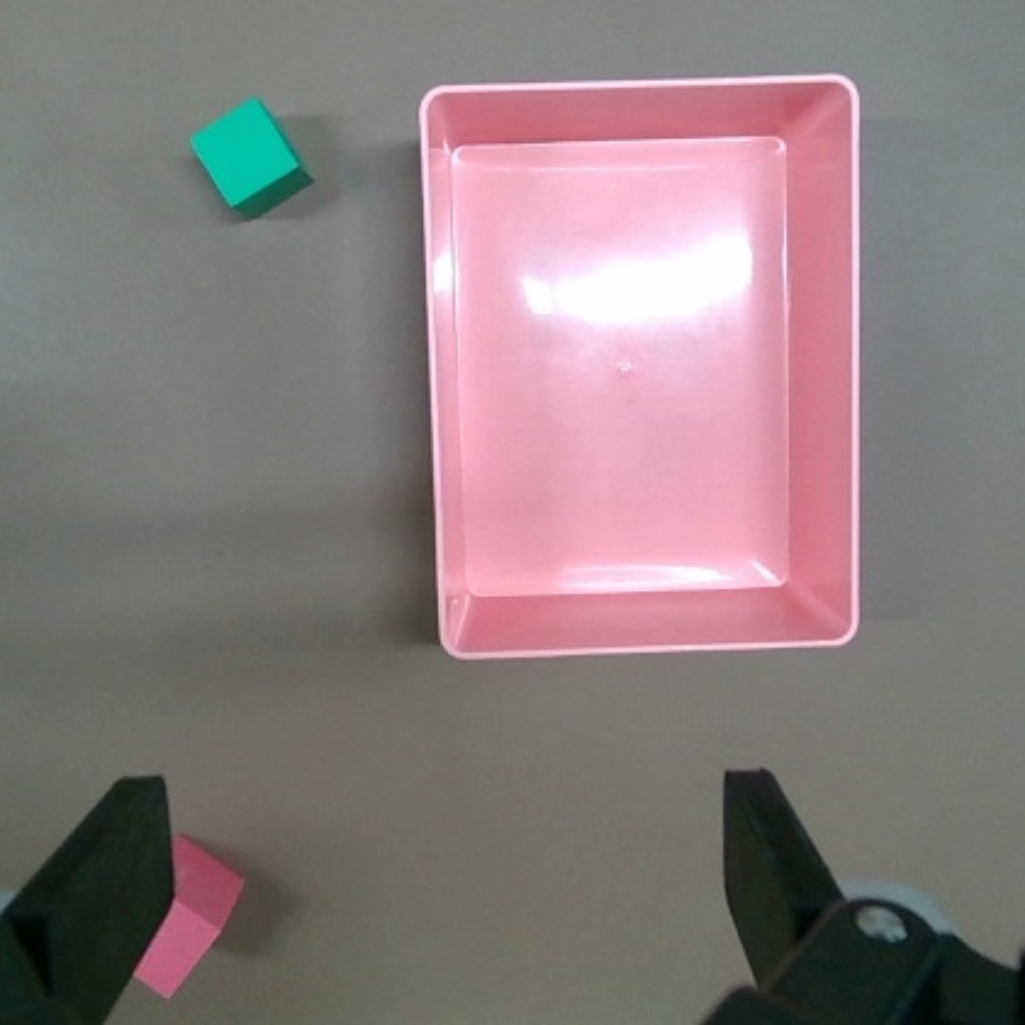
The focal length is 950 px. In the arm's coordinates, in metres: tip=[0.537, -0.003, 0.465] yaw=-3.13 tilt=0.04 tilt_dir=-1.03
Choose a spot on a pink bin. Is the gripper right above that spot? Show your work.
Pink bin: pixel (444, 368)
Going straight down, the gripper lands at: (502, 478)
Offset right in the picture ≈ -0.034 m
Offset up in the picture ≈ 0.073 m
Picture right, in the arm's axes = (cos(yaw), sin(yaw)) = (cos(-3.13), sin(-3.13)) = (-1.000, -0.012)
Picture up, in the arm's axes = (-sin(yaw), cos(yaw)) = (0.012, -1.000)
Move = offset right * picture right + offset up * picture up = -0.034 * (-1.000, -0.012) + 0.073 * (0.012, -1.000) = (0.035, -0.073) m
Target = tip + move = (0.537, -0.003) + (0.035, -0.073) = (0.572, -0.076) m
Length of the move = sqrt(0.035^2 + (-0.073)^2) = 0.081 m
Lined up (within 0.02 m)? 0.081 >= 0.02, so no
